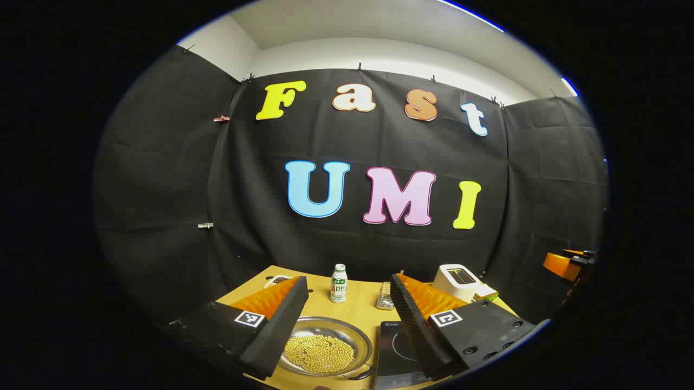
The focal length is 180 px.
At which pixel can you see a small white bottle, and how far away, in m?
(339, 283), 0.577 m

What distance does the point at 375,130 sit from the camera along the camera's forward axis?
2.878 feet

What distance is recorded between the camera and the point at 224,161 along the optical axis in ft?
2.775

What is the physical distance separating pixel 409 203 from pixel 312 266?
0.651 m

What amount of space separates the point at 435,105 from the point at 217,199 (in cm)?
152.4

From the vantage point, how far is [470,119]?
0.843m

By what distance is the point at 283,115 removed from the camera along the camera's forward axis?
863 millimetres

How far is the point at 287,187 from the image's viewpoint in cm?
86.1

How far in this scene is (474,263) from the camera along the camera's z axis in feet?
2.742

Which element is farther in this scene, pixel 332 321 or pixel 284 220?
pixel 284 220

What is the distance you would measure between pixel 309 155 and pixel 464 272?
3.168 feet

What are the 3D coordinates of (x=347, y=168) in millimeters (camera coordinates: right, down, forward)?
(2, -173, 872)

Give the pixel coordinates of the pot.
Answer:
(325, 346)

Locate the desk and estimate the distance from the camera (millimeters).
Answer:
(360, 303), 591 millimeters

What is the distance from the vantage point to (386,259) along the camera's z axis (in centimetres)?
86.4

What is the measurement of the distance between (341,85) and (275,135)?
1.795ft

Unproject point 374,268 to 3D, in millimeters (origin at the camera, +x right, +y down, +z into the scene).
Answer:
(150, 432, 867)

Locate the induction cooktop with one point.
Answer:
(398, 346)

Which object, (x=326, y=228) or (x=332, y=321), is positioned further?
(x=326, y=228)

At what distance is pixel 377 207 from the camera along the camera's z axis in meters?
0.866

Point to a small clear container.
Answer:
(385,298)
